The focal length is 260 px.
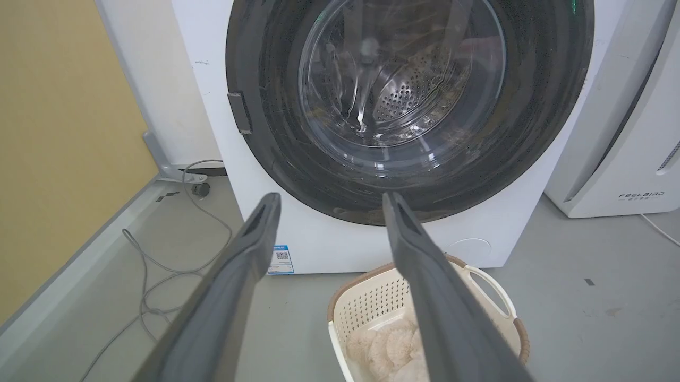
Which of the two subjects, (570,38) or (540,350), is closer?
(570,38)

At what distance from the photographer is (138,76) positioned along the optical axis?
34.85 inches

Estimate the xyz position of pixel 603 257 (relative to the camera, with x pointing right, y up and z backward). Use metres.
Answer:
(0.728, -0.197, -0.666)

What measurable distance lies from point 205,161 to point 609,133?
133.8 centimetres

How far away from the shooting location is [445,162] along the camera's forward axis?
0.444 m

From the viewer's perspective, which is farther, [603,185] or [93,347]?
[603,185]

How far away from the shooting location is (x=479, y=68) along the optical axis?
389mm

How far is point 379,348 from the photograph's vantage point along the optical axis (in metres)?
0.437

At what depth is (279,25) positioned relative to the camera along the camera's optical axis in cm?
32.9

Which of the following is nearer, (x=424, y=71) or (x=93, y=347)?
(x=424, y=71)

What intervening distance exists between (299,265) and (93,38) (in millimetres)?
913

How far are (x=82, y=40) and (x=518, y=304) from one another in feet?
4.474

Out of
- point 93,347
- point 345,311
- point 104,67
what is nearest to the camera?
point 345,311

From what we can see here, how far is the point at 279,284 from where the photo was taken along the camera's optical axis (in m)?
0.677

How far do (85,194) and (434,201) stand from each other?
3.165 feet

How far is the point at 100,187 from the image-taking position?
0.790m

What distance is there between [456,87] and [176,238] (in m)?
0.907

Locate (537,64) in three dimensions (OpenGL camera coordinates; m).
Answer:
(0.268, 0.161, -0.333)

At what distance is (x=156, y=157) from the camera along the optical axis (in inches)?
39.79

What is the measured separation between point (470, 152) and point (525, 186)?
0.541 feet

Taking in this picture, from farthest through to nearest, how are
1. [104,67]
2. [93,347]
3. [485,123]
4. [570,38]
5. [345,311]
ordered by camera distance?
[104,67]
[93,347]
[345,311]
[485,123]
[570,38]

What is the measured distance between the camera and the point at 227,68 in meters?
0.339

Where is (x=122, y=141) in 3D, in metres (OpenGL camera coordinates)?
(-0.729, 0.149, -0.865)
